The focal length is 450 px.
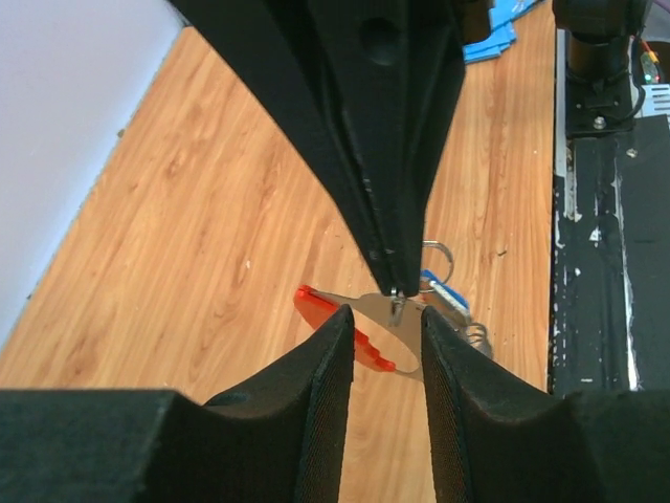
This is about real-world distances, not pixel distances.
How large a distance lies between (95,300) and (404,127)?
649mm

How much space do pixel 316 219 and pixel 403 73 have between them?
479 mm

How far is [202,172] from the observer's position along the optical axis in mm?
699

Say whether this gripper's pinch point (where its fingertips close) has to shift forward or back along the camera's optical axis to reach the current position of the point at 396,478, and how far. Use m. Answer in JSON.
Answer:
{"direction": "forward", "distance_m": 0.242}

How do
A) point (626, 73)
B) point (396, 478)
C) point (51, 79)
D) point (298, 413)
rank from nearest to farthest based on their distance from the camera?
1. point (298, 413)
2. point (396, 478)
3. point (626, 73)
4. point (51, 79)

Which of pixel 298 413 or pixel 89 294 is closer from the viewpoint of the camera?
pixel 298 413

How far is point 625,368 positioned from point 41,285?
762 mm

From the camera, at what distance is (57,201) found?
0.76 metres

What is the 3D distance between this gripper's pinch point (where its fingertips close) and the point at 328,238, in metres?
0.40

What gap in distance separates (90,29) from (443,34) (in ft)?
2.88

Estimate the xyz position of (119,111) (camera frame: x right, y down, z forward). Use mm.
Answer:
(-384, -251, 858)

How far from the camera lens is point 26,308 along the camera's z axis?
0.70 meters

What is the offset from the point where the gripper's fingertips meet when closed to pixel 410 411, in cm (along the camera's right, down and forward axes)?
(5.4, 12.8, 26.4)

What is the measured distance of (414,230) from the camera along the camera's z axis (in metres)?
0.13

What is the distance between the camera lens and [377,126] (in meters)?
0.10

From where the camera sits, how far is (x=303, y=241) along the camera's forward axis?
1.836 feet

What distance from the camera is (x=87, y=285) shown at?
66.9 cm

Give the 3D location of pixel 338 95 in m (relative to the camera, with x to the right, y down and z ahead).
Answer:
(0.001, -0.034, 0.100)

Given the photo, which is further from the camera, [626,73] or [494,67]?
[494,67]

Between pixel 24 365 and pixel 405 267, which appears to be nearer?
pixel 405 267

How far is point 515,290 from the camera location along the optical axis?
1.402 ft

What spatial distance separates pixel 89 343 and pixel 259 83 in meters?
0.61

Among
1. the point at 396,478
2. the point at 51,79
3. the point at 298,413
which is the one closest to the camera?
the point at 298,413

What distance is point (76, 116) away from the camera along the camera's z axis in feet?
2.59

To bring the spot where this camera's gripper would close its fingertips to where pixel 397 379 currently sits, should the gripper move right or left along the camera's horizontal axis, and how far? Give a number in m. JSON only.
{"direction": "right", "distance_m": 0.044}

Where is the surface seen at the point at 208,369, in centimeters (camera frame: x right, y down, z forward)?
(-14.0, 13.2, 52.3)

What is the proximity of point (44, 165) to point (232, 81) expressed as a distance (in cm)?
31.8
